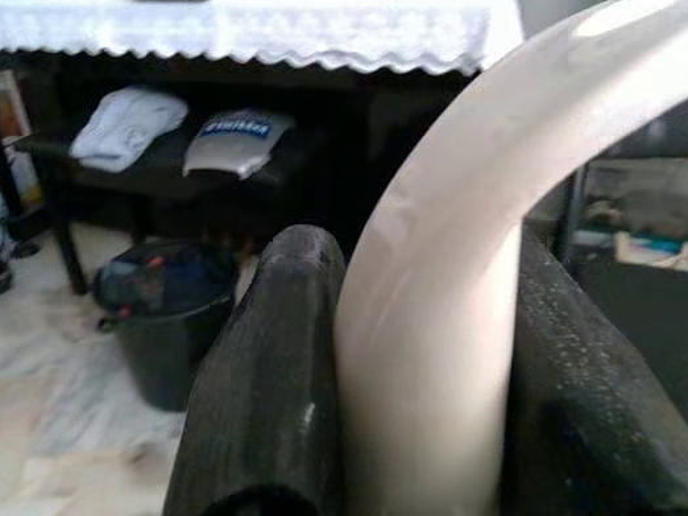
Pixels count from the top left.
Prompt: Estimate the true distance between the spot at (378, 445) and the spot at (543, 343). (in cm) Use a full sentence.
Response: The 3D distance between the spot at (378, 445) and the spot at (543, 343) comes to 2.3 centimeters.

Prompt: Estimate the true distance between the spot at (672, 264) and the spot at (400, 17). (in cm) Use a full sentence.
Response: The 3D distance between the spot at (672, 264) and the spot at (400, 17) comes to 74.4 centimeters.

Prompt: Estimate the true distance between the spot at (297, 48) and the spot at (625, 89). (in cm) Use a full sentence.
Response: The 3D distance between the spot at (297, 48) and the spot at (625, 89) comes to 92.9 centimeters.

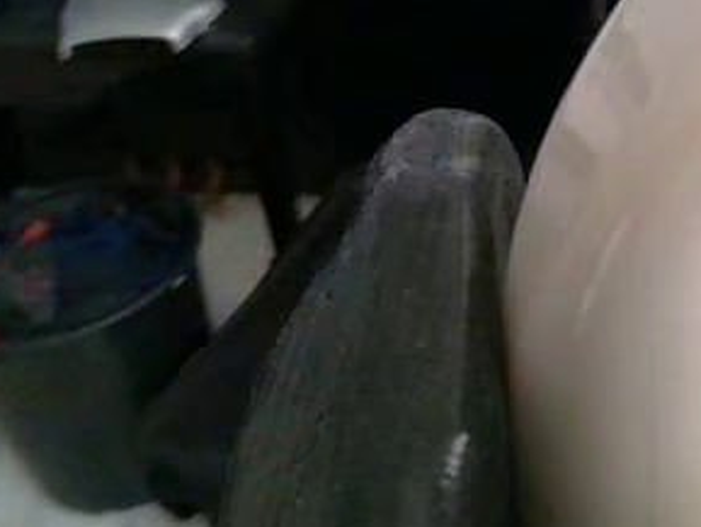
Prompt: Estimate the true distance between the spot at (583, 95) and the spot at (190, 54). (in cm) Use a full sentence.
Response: The 3D distance between the spot at (583, 95) and the spot at (190, 54) comes to 93.7 centimeters.

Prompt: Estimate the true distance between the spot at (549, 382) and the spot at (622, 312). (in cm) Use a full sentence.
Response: The 3D distance between the spot at (549, 382) and the spot at (622, 312) comes to 0.7 centimeters.

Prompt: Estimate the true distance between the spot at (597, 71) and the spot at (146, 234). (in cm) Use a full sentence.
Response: The 3D distance between the spot at (597, 71) and the spot at (146, 234) comes to 100.2 centimeters.

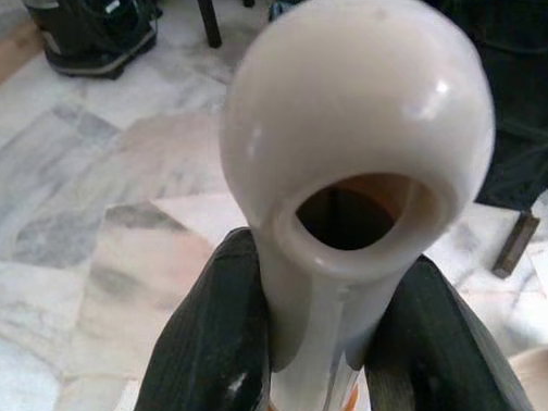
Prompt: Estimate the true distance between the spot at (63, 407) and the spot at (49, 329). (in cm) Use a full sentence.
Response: The 3D distance between the spot at (63, 407) and the spot at (49, 329) comes to 16.0 centimeters.

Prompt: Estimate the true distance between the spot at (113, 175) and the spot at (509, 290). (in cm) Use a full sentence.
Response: The 3D distance between the spot at (113, 175) and the spot at (509, 290) comes to 93.4 centimeters.

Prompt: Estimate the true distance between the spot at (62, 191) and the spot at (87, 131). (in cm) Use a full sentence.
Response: The 3D distance between the spot at (62, 191) and the spot at (87, 131) comes to 21.8 centimeters.

